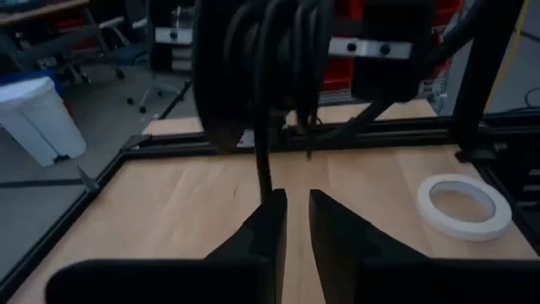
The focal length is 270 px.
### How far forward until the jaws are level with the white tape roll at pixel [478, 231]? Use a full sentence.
The gripper's remaining advance to be level with the white tape roll at pixel [478, 231] is 20.3 cm.

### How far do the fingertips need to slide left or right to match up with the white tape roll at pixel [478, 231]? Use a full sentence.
For the fingers to line up with the white tape roll at pixel [478, 231], the hand should shift 26.2 cm to the right.

